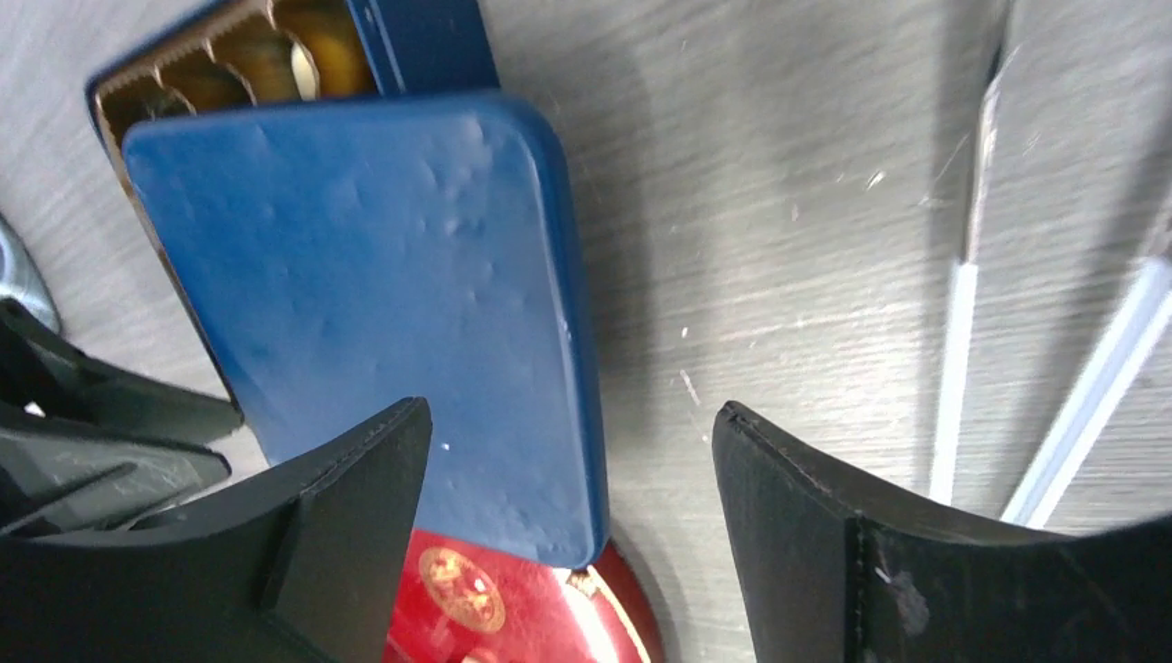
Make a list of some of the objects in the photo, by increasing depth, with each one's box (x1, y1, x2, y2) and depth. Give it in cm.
blue plastic box: [88, 0, 608, 568], 21.2 cm
brown divided tray: [93, 0, 377, 191], 23.0 cm
red round container: [383, 530, 663, 663], 40.0 cm

